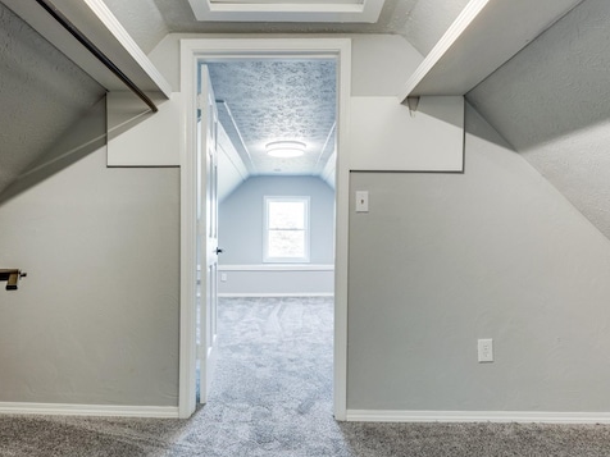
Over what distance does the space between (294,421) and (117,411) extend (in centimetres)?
93

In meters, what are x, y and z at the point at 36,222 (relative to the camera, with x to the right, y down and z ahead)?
(-1.42, -0.03, 1.81)

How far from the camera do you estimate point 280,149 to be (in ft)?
13.1

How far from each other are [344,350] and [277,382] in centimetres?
71

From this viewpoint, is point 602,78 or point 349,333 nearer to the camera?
point 602,78

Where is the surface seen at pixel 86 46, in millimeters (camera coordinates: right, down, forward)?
(-773, -639, 1246)

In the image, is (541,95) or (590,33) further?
(541,95)

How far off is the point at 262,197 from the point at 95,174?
4.09m

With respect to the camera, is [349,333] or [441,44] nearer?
[441,44]

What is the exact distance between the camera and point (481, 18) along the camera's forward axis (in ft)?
4.04

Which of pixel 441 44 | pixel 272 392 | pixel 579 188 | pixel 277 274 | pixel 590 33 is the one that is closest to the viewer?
pixel 590 33

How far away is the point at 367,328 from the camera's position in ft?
6.19

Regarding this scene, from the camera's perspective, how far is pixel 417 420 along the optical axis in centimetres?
187

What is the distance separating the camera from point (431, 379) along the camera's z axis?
190 centimetres

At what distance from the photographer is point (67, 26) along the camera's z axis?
1.10m

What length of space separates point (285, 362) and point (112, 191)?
172 cm

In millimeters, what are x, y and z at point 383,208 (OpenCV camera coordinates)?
(400, -102, 1900)

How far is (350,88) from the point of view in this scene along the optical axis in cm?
191

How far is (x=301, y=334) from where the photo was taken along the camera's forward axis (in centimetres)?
349

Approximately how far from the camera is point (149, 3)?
1606mm

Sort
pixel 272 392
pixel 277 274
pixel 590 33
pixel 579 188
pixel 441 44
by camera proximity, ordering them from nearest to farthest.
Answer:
pixel 590 33 → pixel 441 44 → pixel 579 188 → pixel 272 392 → pixel 277 274

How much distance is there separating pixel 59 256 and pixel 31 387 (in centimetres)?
72

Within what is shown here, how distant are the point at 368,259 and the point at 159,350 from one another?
1.20 m
